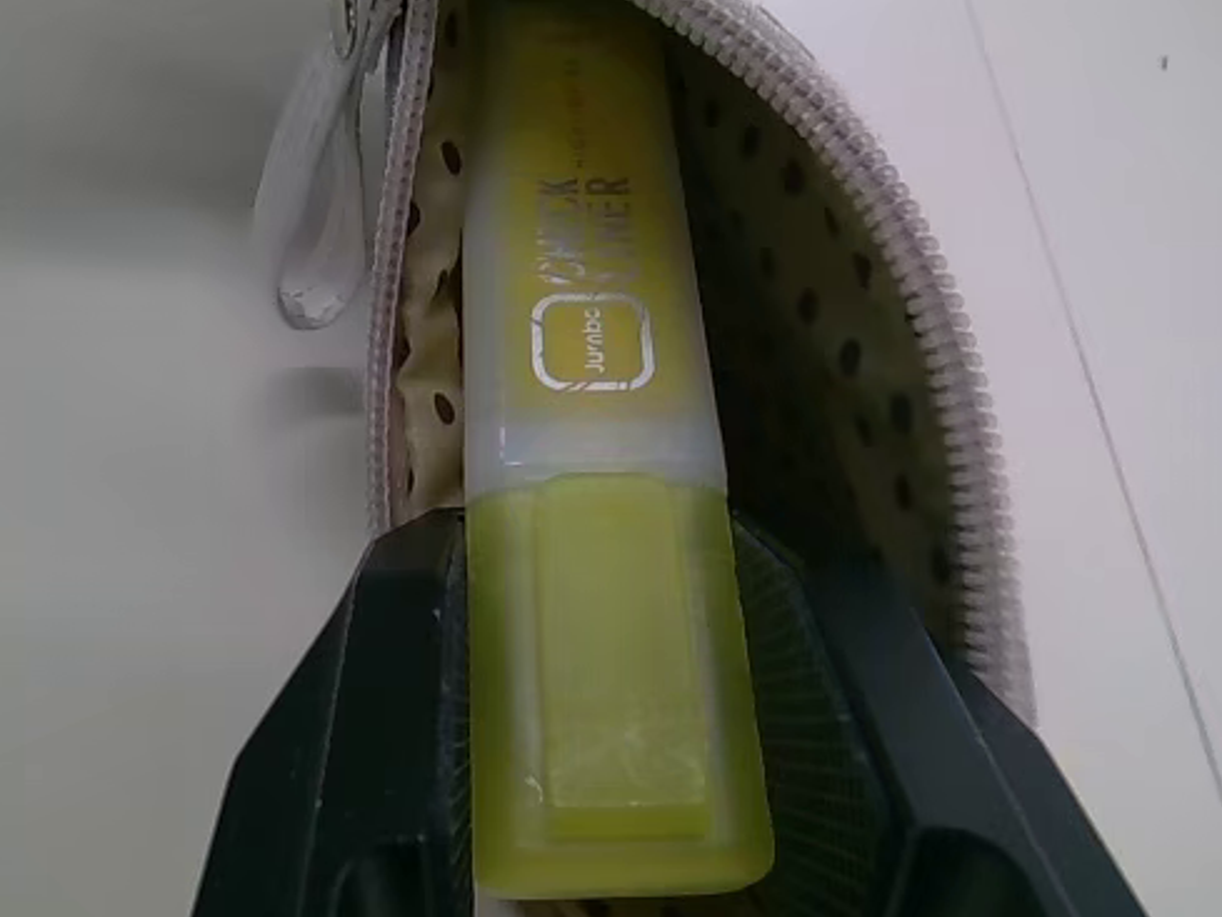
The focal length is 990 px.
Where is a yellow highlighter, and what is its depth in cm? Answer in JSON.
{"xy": [618, 785], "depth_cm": 7.9}
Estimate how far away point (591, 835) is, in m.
0.08
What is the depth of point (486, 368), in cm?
10.3
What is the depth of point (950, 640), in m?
0.09
